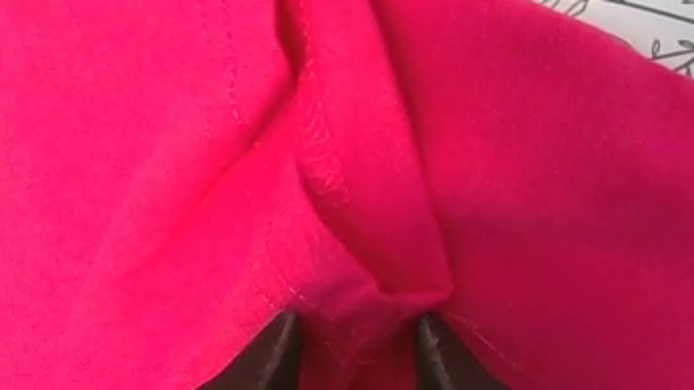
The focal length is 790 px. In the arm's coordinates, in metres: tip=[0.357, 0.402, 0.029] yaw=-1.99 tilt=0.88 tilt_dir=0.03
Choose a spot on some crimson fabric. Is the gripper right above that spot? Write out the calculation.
Crimson fabric: at (83, 105)
Spot straight below the gripper: (355, 331)
Gap right in the picture ≈ -0.064 m
Gap up in the picture ≈ 0.044 m
Picture right, in the arm's axes = (cos(yaw), sin(yaw)) = (cos(-1.99), sin(-1.99)) = (-0.407, -0.913)
Picture up, in the arm's axes = (-sin(yaw), cos(yaw)) = (0.913, -0.407)
Move = gap right × picture right + gap up × picture up = -0.064 × (-0.407, -0.913) + 0.044 × (0.913, -0.407) = (0.066, 0.041) m
New position = tip + move = (0.357, 0.402) + (0.066, 0.041) = (0.423, 0.443) m
Distance to move = √(0.066² + 0.041²) = 0.078 m
Lined up (within 0.02 m)? 0.078 ≥ 0.02, so no
